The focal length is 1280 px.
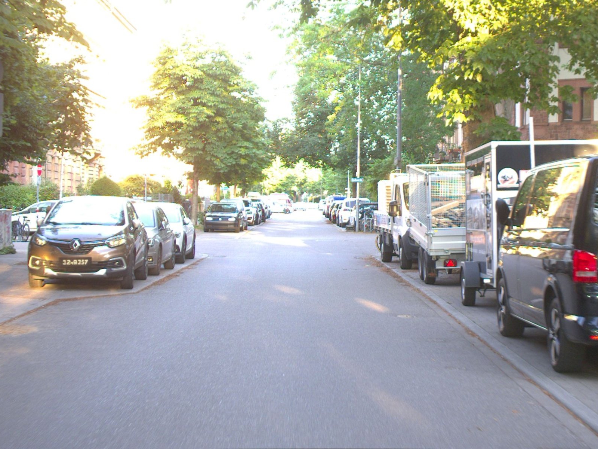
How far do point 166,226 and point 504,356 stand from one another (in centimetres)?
1452

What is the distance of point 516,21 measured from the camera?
91.2 ft

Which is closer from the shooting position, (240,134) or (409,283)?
(409,283)

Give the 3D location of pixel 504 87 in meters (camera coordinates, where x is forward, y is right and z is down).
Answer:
(26.10, 4.19, -2.77)

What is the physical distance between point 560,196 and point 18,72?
418 inches

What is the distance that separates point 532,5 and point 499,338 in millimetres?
17287

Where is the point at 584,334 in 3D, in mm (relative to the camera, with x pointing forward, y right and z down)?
(10723, 2396, 914)

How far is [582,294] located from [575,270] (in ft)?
0.85

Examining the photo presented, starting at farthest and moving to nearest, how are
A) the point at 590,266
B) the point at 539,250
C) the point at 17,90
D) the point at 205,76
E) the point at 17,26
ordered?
the point at 205,76
the point at 17,90
the point at 17,26
the point at 539,250
the point at 590,266

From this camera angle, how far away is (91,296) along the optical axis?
2014cm

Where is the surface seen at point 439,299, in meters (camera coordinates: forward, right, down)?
(20.02, 2.20, 1.17)

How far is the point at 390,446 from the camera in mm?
8072

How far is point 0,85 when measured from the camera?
19.6m

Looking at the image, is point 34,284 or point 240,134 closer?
point 34,284

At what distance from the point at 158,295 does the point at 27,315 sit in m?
3.45

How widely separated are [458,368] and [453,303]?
22.7ft

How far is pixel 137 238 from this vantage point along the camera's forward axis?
21.5 metres

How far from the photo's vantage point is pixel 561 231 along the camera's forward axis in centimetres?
1168

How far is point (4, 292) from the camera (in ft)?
66.7

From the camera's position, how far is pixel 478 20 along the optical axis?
25.7 meters

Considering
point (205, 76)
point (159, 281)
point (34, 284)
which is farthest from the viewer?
point (205, 76)

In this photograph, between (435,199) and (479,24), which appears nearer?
(435,199)

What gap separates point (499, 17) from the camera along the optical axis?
26.8 m
